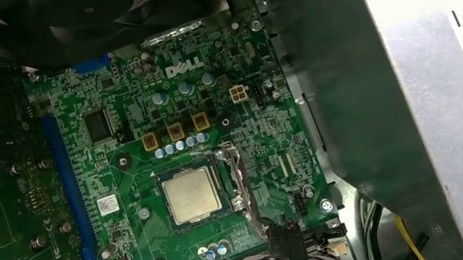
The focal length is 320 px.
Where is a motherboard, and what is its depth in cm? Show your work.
Pixel: (178, 141)
Endpoints: (65, 195), (297, 107)
Span in the image = √((297 − 65)² + (195 − 107)²) = 248 px
Real span ≈ 16.5 cm
Distance from the camera = focal length × real span / span in the image = 320 × 16.5 / 248 = 21.3 cm
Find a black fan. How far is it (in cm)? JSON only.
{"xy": [71, 6], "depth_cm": 12.3}
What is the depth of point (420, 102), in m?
0.08
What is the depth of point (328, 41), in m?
0.13
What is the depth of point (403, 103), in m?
0.09
